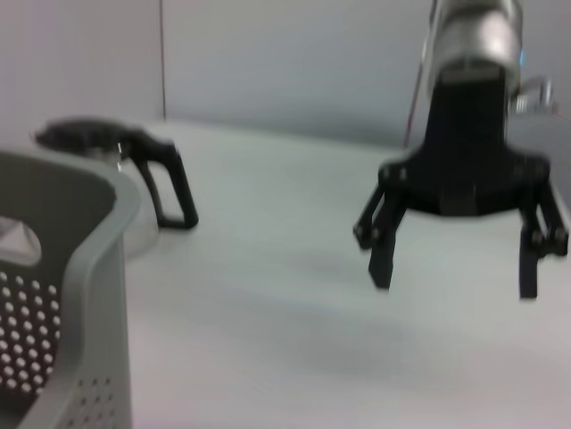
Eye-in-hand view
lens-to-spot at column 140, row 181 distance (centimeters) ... 50.5
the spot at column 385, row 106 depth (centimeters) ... 83.6
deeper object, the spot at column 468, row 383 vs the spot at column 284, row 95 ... spot at column 284, row 95
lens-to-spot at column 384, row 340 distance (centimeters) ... 44.0
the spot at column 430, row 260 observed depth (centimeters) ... 54.9
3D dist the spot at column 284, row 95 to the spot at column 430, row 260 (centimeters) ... 40.7
